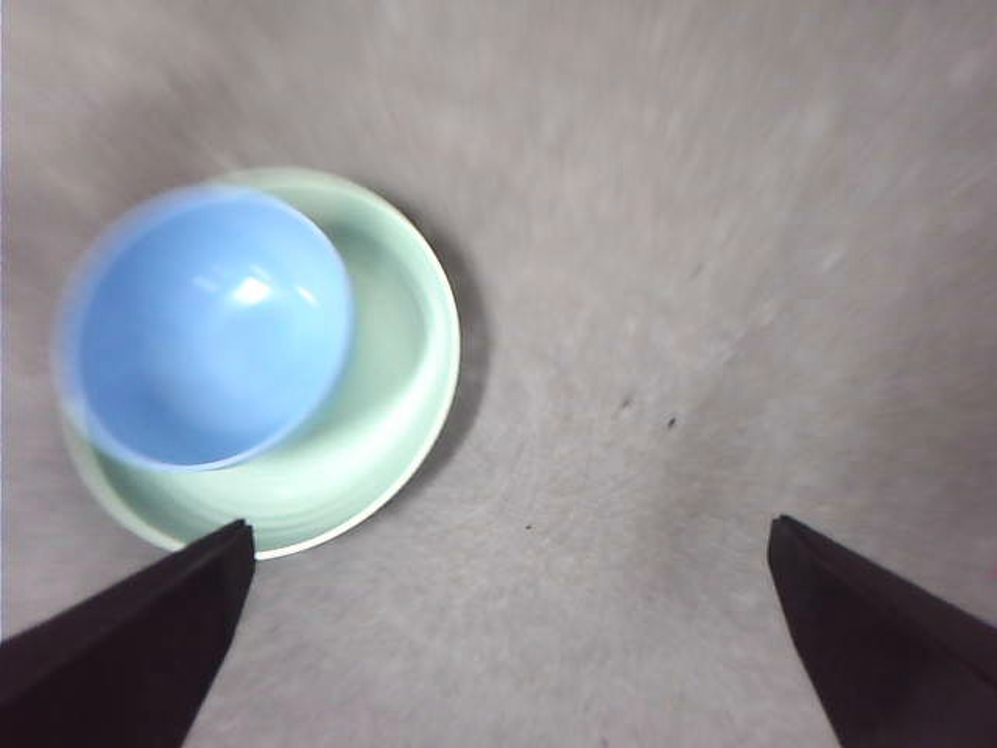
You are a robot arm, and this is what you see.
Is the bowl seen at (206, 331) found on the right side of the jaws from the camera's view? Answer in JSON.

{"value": false}

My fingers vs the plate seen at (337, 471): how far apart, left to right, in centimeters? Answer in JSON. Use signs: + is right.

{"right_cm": -8.7}

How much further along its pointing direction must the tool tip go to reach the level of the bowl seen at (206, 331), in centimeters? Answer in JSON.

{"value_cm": 24.3}

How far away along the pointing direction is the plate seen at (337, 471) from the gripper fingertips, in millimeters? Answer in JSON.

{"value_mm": 204}

